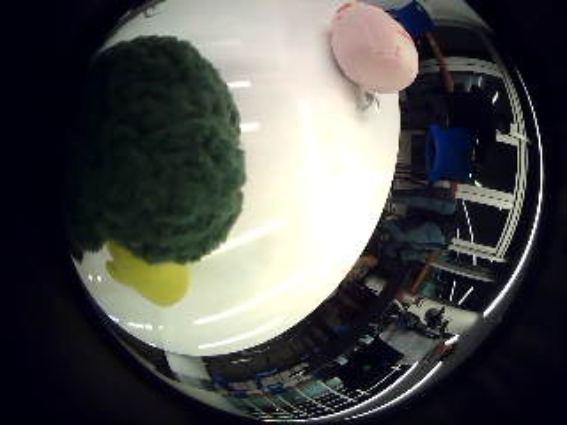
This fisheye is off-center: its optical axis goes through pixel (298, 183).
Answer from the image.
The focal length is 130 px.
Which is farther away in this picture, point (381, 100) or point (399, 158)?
Point (399, 158)

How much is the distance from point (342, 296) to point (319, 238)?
About 56.3 inches

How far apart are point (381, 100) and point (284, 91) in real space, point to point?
About 8.2 inches

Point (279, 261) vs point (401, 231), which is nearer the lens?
Point (279, 261)

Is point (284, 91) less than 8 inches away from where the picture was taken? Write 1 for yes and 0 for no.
1

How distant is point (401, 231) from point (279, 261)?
About 45.8 inches

